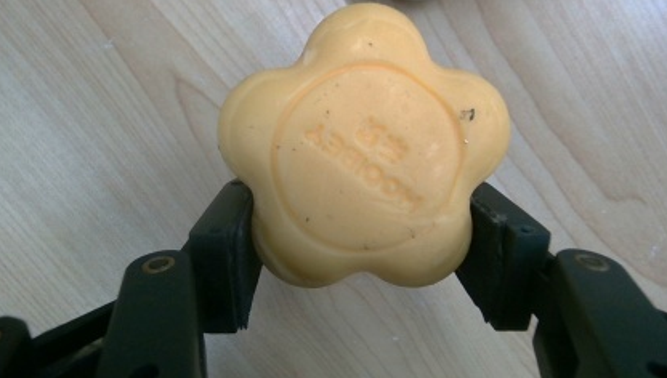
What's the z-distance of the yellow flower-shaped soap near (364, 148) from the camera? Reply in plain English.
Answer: From the viewpoint of this photo, the yellow flower-shaped soap near (364, 148) is 0.069 m away.
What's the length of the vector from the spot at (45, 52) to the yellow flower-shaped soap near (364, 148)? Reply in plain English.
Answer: distance from the spot at (45, 52) to the yellow flower-shaped soap near (364, 148) is roughly 0.130 m
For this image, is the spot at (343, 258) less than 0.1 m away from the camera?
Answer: Yes.
